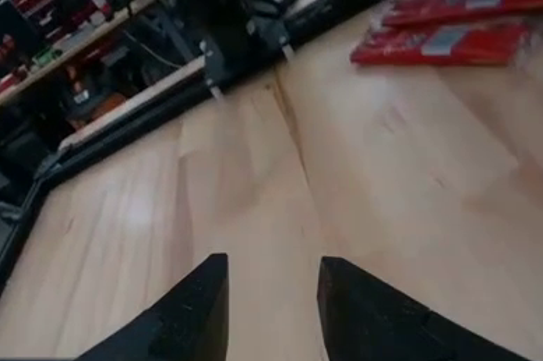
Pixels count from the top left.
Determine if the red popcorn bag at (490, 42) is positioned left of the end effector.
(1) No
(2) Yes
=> 1
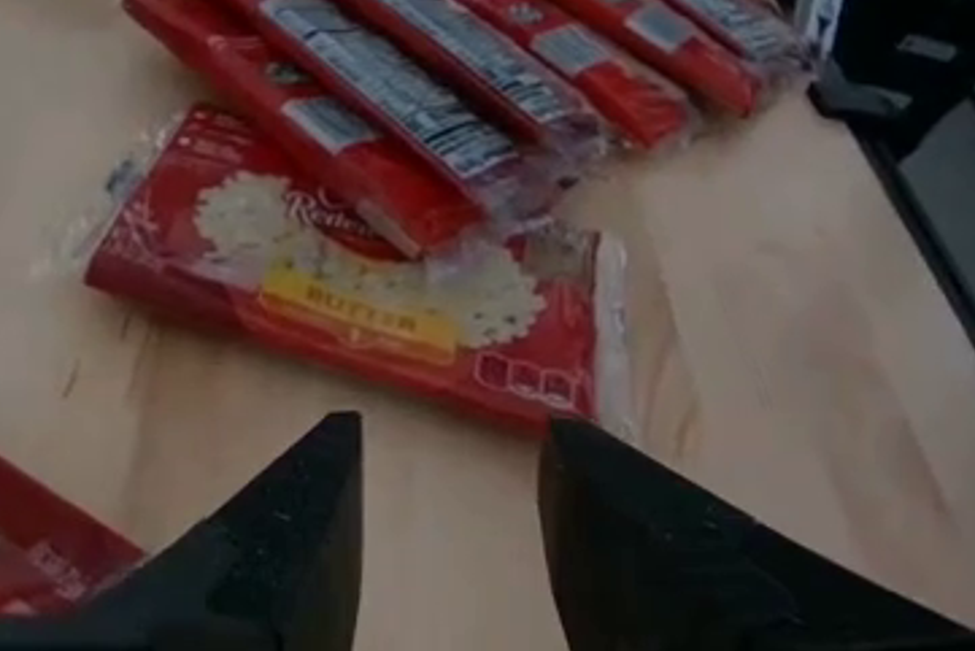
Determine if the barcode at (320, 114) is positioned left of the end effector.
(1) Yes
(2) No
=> 1
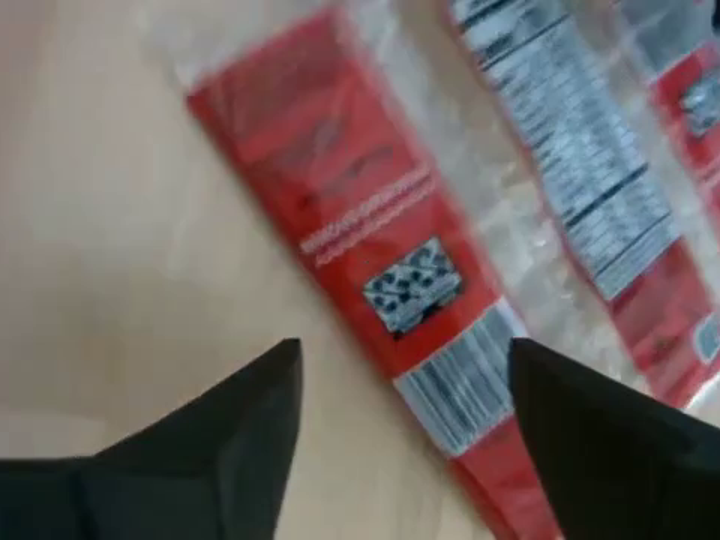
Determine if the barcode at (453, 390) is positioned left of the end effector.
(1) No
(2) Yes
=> 1
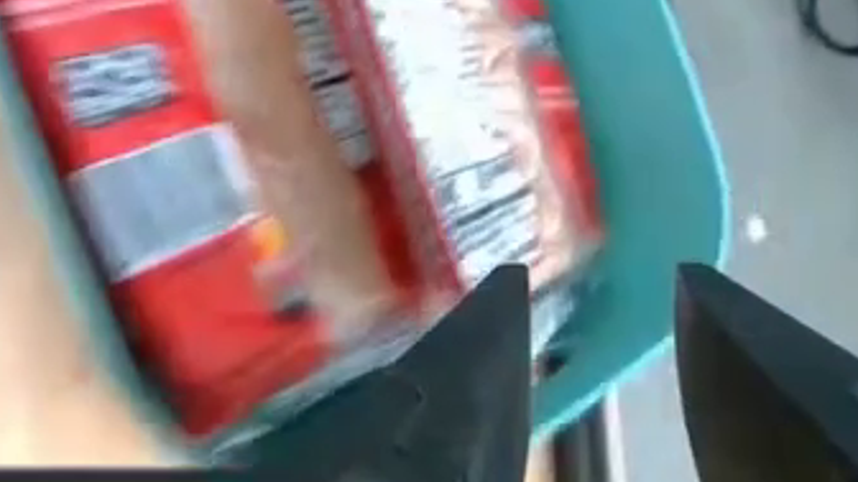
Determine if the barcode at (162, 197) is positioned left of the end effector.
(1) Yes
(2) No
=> 1
